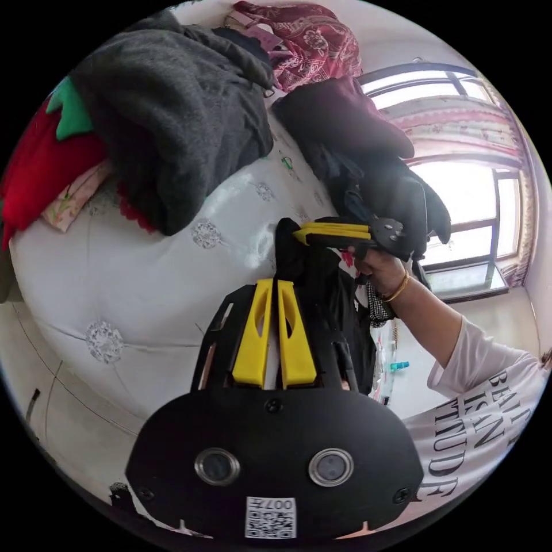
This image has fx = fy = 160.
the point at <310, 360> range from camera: 7 cm.
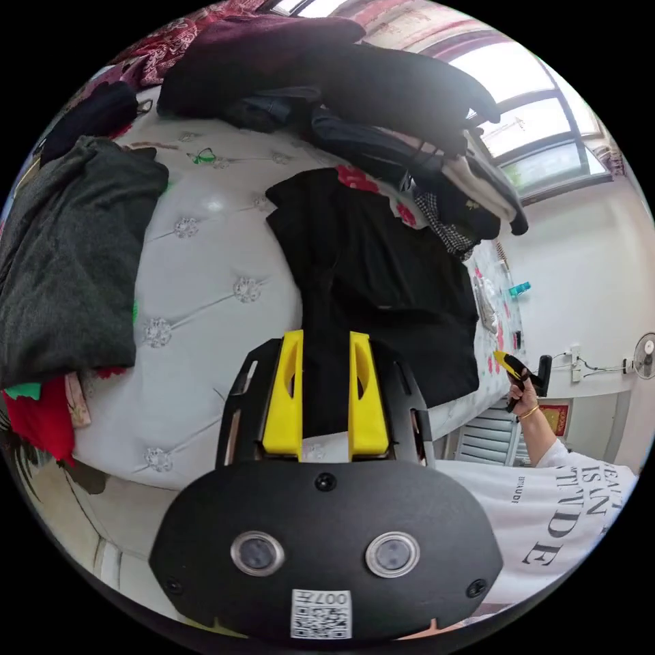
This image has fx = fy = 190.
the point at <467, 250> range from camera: 49 cm.
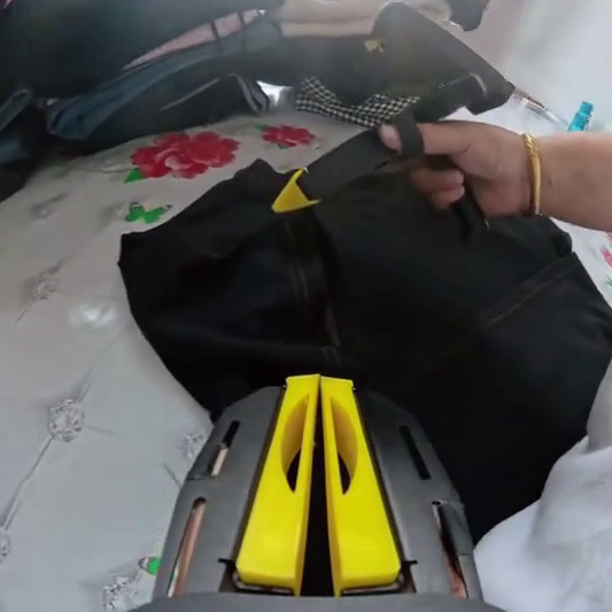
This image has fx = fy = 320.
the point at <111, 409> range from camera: 19 cm.
